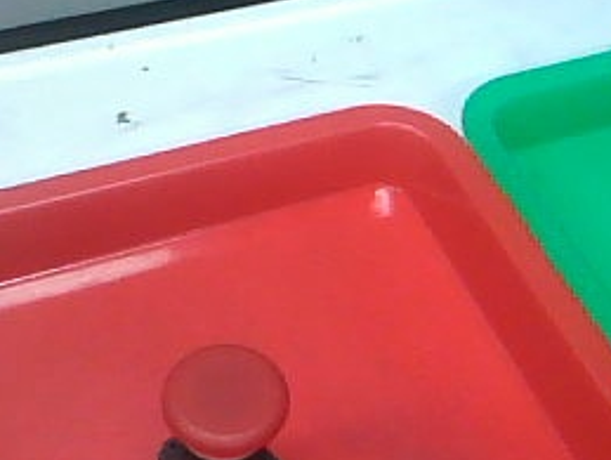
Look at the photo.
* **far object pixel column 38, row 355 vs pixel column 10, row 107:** Pixel column 10, row 107.
